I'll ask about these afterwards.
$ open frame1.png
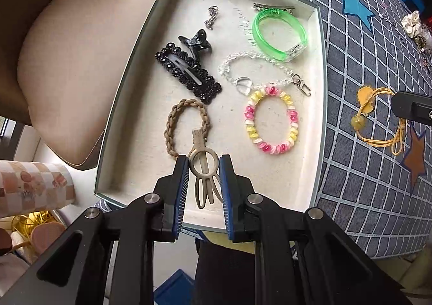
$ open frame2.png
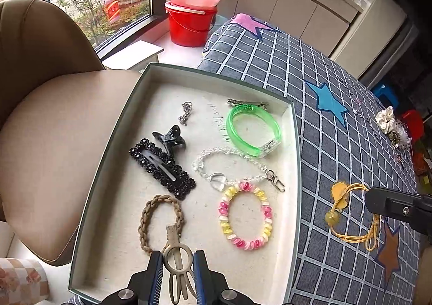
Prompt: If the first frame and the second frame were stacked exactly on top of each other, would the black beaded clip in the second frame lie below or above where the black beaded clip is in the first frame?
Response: below

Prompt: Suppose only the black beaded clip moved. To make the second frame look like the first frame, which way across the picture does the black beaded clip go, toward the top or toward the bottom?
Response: toward the top

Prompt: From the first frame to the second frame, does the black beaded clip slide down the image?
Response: yes

